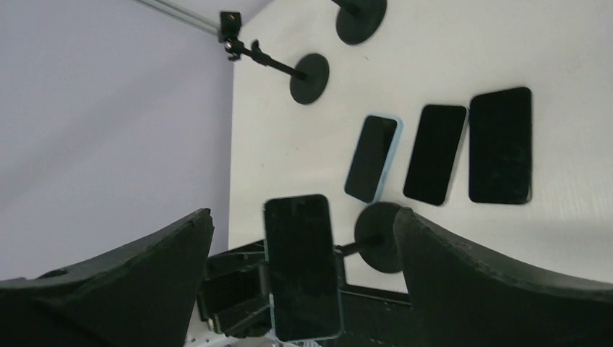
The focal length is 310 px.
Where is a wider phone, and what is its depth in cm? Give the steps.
Position in the image: (305, 293)
Edges: (268, 271), (336, 265)
Span in pixels = √((336 − 268)² + (271 − 265)²) = 68 px
True span ≈ 6.9 cm
Depth = focal length × true span ÷ span in pixels = 310 × 6.9 ÷ 68 = 31.5 cm
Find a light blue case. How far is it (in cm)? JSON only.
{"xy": [397, 119], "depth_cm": 51.0}
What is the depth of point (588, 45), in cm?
34.7
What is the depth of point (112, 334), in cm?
7.2
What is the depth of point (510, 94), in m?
0.390
